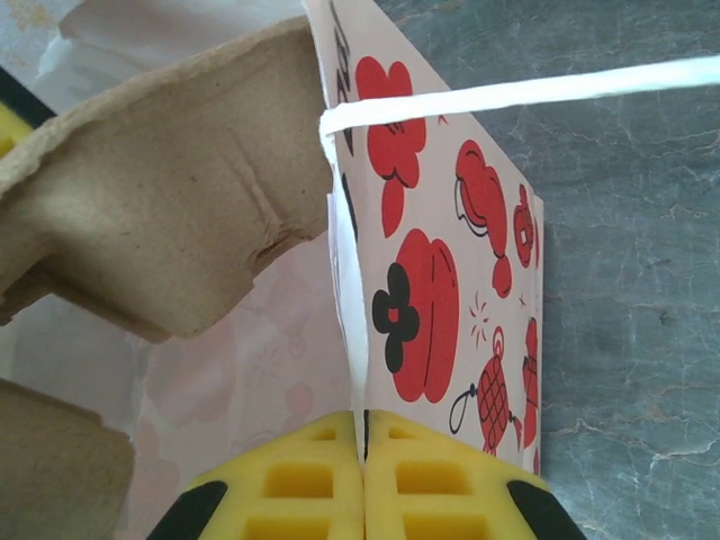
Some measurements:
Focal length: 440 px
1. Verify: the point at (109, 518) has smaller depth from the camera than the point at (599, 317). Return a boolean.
true
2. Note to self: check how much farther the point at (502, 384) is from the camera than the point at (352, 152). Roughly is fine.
~10cm
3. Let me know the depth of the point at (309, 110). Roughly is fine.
~10cm
